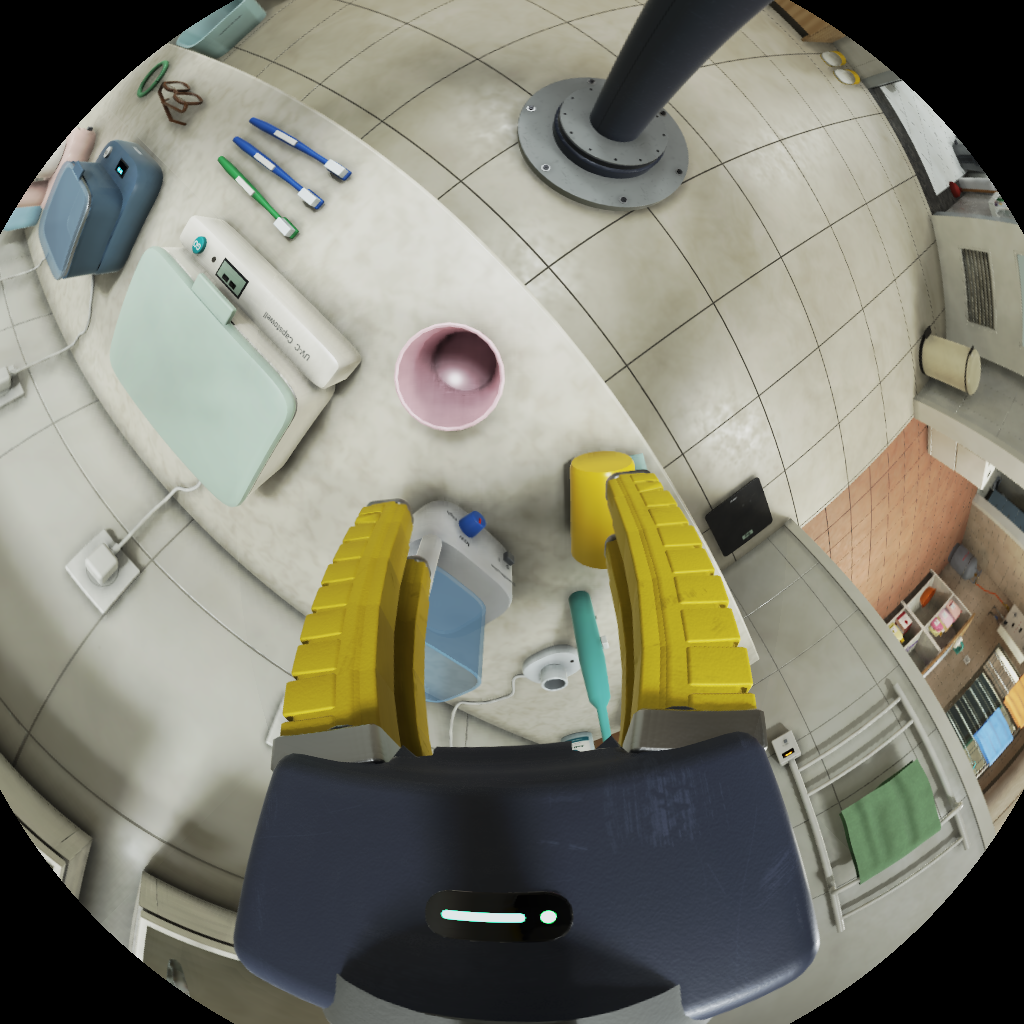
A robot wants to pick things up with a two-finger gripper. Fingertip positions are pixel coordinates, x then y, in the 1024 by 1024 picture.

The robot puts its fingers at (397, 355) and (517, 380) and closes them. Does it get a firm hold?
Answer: Yes

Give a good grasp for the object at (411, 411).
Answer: [[411, 328], [497, 414]]

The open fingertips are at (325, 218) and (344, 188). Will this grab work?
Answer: No

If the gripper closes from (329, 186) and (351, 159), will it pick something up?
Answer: Yes

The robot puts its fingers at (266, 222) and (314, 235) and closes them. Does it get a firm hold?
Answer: Yes

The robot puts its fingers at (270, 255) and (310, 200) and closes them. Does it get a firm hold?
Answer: No

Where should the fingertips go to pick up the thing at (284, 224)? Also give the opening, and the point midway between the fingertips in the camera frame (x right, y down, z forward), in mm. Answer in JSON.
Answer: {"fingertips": [[278, 240], [300, 215]], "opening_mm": 32, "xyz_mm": [-209, -267, 204]}

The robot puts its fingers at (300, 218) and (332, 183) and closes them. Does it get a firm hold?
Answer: Yes

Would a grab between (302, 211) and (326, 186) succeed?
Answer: Yes

